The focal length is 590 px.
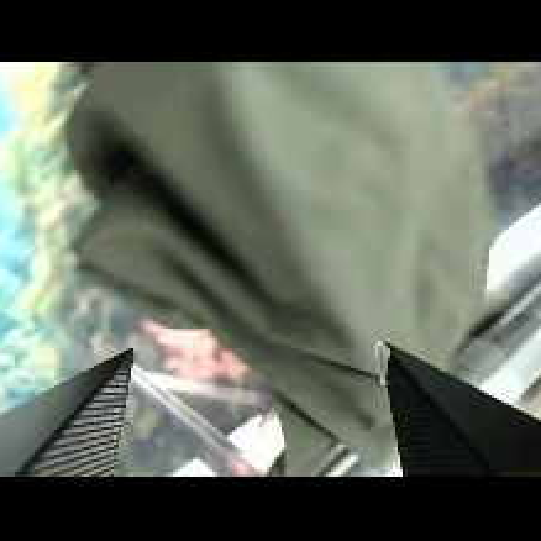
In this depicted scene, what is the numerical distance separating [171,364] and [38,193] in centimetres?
11.3

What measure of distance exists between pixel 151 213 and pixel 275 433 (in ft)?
0.55

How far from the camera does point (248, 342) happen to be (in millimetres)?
335

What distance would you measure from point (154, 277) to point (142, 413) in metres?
0.07

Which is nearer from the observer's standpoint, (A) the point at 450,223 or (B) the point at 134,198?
(B) the point at 134,198

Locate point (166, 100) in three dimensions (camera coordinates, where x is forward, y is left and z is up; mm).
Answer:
(270, 47, 78)

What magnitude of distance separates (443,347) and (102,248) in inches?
11.02

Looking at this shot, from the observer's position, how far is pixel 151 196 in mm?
283

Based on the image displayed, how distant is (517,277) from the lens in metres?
0.52

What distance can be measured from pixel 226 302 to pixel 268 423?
3.72 inches

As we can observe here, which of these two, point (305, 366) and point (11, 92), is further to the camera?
point (305, 366)

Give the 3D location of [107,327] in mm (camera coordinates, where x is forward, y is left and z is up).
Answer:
(294, 81, -28)

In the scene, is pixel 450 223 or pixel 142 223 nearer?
pixel 142 223

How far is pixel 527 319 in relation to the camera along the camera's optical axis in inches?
21.16

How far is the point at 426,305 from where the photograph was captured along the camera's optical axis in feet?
1.38

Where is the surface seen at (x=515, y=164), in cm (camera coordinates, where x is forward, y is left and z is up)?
(47.1, -19.1, 8.3)

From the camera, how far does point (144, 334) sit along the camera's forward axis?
30.6cm

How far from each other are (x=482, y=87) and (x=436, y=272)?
138 mm

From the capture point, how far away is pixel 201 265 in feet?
0.99

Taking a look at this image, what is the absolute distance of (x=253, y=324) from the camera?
329 mm

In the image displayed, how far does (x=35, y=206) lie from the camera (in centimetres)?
26.4
